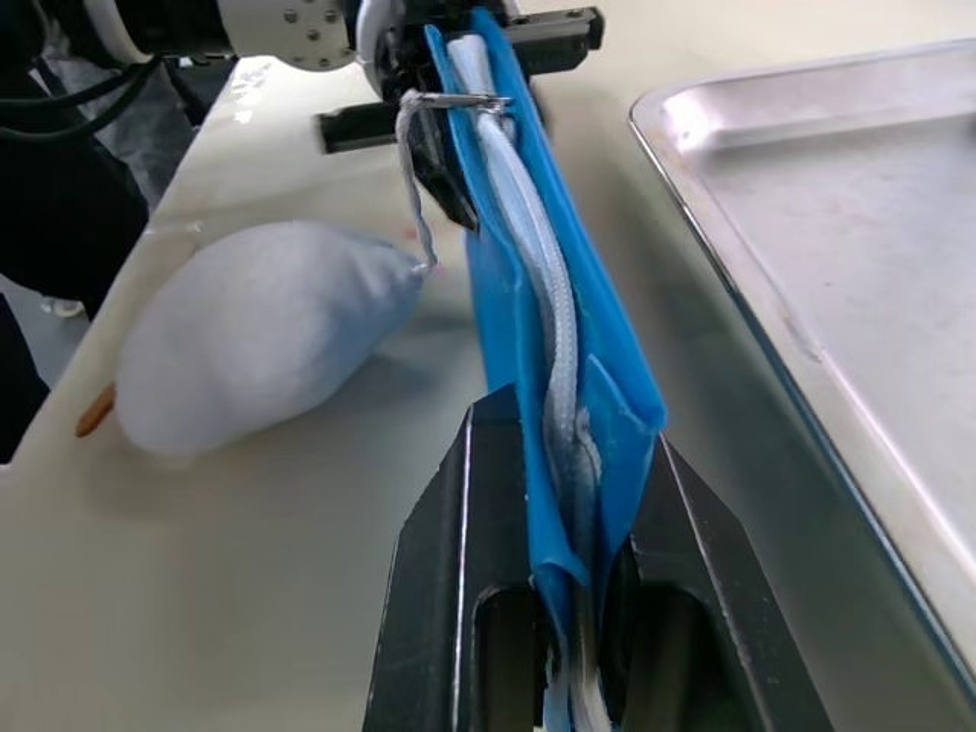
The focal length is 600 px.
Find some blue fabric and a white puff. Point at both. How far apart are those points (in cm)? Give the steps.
Blue fabric: at (618, 389), depth ≈ 6.7 cm
White puff: at (269, 319), depth ≈ 15.4 cm
Difference across the image ≈ 7.2 cm
Depth difference = 15.4 − 6.7 = 8.7 cm
Straight-line distance = √(difference across the image² + depth difference²) = √(7.2² + 8.7²) = 11.3 cm
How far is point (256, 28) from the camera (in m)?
0.262
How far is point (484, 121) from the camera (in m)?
0.117
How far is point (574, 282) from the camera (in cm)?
8.3
